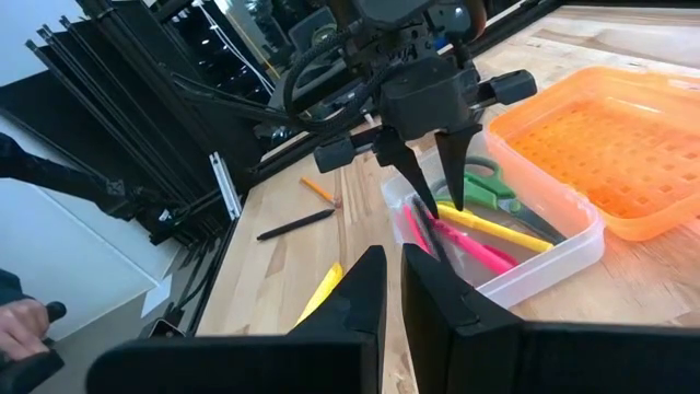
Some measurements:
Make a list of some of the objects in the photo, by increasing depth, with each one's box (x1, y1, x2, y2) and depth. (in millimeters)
- clear plastic container: [382, 132, 604, 308], 265 mm
- pink marker: [433, 220, 516, 275], 274 mm
- orange plastic basket: [488, 67, 700, 241], 313 mm
- green scissors: [433, 157, 565, 244], 343 mm

